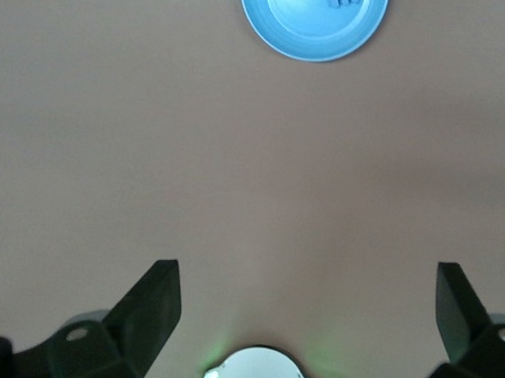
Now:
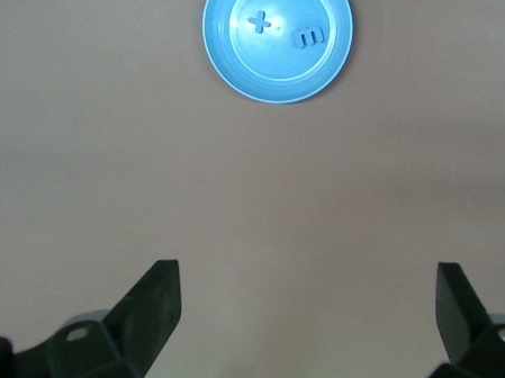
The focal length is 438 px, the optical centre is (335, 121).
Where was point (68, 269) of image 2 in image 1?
[96, 212]
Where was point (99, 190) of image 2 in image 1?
[129, 138]
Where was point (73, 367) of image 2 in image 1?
on the gripper
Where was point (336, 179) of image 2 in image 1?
[362, 139]
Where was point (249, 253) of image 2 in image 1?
[272, 206]
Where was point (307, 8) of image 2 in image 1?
out of view
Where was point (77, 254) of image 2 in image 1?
[105, 199]
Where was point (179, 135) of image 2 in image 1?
[210, 88]
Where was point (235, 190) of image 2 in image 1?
[262, 145]
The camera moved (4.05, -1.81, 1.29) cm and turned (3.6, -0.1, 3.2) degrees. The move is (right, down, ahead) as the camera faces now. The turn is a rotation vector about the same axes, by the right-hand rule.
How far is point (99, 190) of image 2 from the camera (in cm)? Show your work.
Same point in image 1: (129, 138)
Lens distortion: small
Without the rotation = (129, 138) rotated by (-3.6, 0.1, -3.2) degrees = (131, 177)
Shift in x = 131 - 99 = 32 px
Pixels from centre = 131 - 335 = -204 px
Depth = (focal length * move right - pixels from centre * move ahead) / shift = (438 * 4.05 - (-204) * 1.29) / 32 = (1773.9 - (-263.16)) / 32 = 2037.06 / 32 = 63.7 cm
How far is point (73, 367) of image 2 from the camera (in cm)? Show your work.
Same point in image 1: it moves with the camera, so can't triangulate
Depth ≈ 9.0 cm
